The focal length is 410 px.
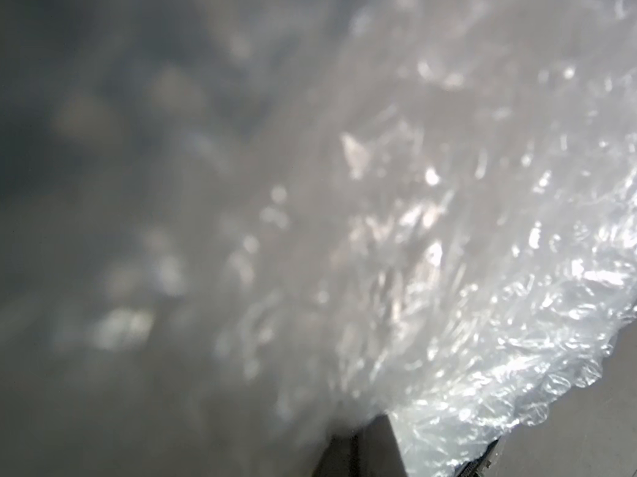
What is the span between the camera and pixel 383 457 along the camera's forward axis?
0.081m

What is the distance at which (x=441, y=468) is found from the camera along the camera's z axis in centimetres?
13.0

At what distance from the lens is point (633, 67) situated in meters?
0.061

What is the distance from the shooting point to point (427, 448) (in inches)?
4.63

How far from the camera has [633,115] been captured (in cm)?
6.7

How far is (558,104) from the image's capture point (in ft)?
0.194

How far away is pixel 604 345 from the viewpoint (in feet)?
0.404

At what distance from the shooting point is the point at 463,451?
0.128 metres

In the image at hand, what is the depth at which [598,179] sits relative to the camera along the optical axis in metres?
0.074
